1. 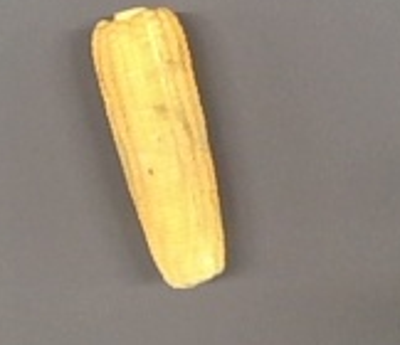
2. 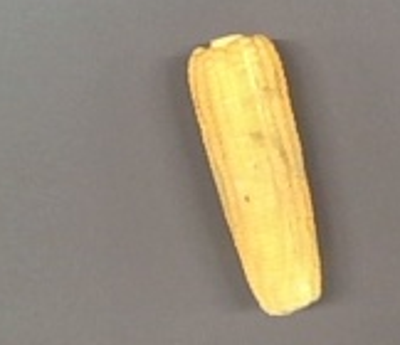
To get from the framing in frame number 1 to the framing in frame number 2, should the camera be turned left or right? left
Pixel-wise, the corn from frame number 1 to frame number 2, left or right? right
